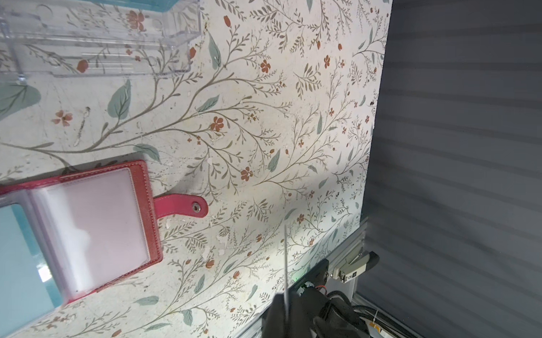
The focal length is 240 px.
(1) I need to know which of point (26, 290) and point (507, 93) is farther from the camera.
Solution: point (507, 93)
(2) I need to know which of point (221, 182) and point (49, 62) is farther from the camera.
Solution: point (221, 182)
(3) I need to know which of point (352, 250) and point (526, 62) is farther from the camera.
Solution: point (352, 250)
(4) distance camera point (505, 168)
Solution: around 44.2 cm
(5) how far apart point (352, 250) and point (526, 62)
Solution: around 51.3 cm
